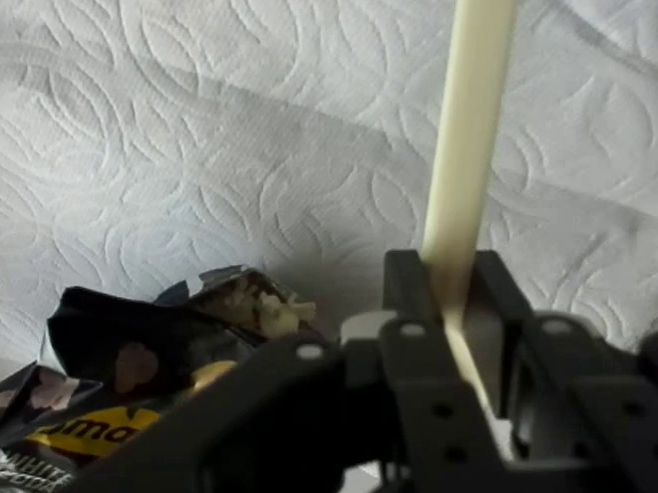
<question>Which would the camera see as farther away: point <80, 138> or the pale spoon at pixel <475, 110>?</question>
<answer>point <80, 138></answer>
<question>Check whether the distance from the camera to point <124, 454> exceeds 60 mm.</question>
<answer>yes</answer>
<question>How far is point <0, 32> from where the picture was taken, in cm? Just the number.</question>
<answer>22</answer>
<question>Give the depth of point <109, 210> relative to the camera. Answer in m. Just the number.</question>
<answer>0.26</answer>
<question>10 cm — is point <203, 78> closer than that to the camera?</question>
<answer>no</answer>
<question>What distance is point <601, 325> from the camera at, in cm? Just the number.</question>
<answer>26</answer>
